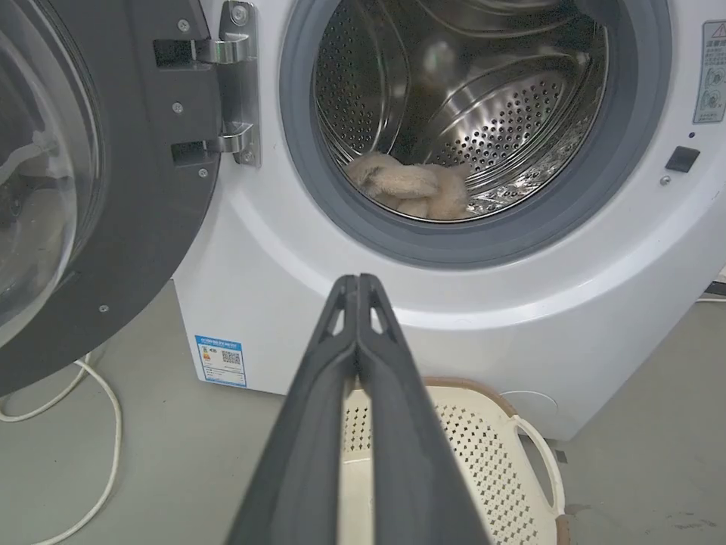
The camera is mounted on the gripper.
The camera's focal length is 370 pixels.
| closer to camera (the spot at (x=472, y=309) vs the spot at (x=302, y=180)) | the spot at (x=302, y=180) |
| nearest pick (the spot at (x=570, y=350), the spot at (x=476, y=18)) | the spot at (x=570, y=350) |
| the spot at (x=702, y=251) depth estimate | 0.38 m |
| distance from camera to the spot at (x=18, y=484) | 0.50 m |
